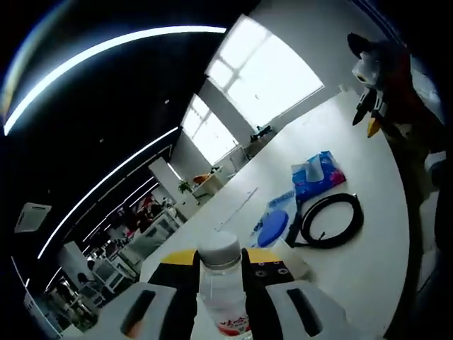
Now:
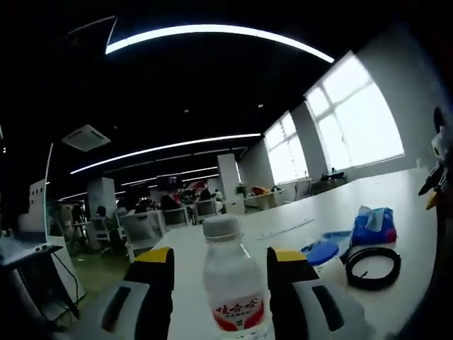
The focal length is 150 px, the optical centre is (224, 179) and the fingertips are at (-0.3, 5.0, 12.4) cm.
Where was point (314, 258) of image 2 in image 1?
[268, 234]
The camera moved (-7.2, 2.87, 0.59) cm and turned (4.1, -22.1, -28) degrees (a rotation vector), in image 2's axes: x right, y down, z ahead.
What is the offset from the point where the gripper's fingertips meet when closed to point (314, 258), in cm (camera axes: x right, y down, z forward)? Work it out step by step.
Match in image 1: (268, 234)
Lens distortion: too large to triangulate
Depth by eye ≈ 24.9 cm
Right of the camera ≈ 19.6 cm
Down from the camera ≈ 17.1 cm
Offset = (right, down, depth) - fingertips = (19.6, 17.1, 24.9) - (-0.3, 5.0, 12.4) = (19.9, 12.1, 12.5) cm
Would the fingertips close on that exact spot? no
